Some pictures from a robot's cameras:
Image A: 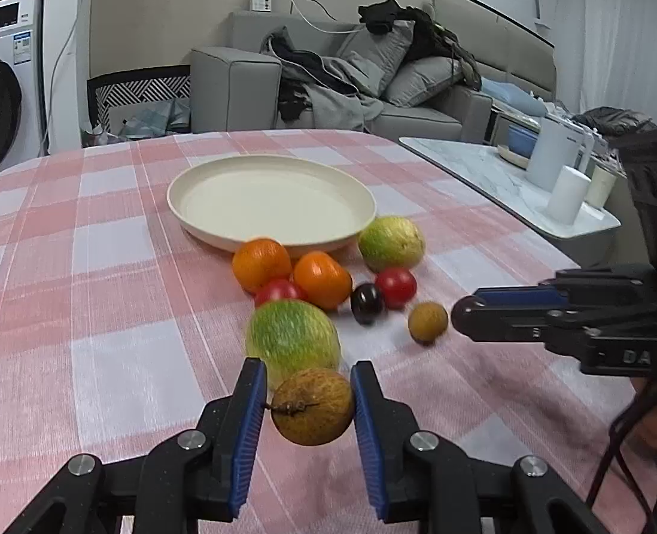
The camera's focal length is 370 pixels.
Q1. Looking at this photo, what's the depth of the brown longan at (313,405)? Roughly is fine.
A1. About 103 mm.

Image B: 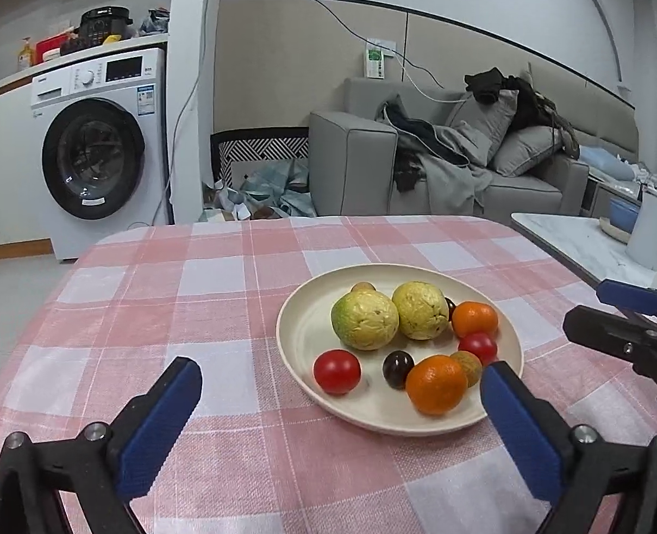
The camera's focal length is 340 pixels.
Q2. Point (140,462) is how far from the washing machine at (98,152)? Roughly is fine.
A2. About 1525 mm.

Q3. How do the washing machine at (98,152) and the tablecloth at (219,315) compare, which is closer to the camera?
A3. The tablecloth.

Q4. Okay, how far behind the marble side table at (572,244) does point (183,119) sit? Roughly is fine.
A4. About 339 mm.

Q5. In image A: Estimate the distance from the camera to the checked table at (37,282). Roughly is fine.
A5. About 218 mm.

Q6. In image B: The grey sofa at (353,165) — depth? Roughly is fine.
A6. About 1077 mm.

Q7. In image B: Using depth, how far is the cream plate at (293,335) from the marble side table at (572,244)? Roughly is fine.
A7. About 843 mm.

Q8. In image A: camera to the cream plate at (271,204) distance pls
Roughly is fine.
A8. About 360 mm.

